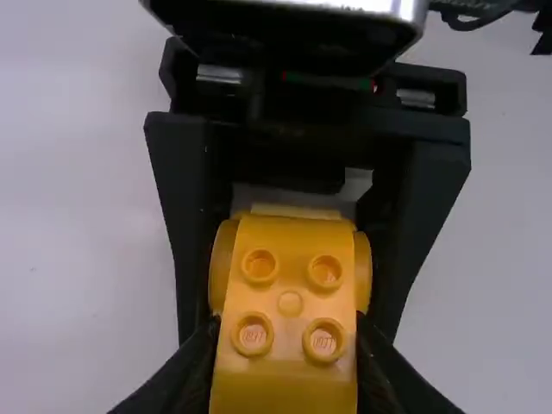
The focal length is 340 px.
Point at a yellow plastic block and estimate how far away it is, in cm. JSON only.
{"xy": [290, 278], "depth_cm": 8.6}
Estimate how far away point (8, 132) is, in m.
0.176
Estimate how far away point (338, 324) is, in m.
0.080
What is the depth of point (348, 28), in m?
0.065
